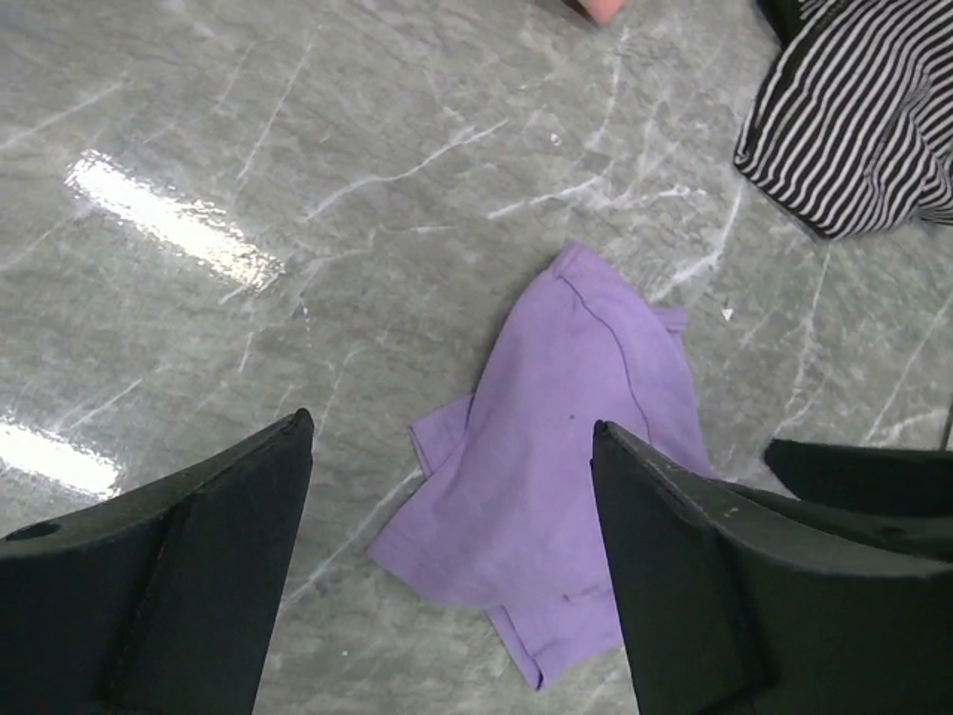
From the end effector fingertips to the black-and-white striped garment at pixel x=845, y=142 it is 43 centimetres.
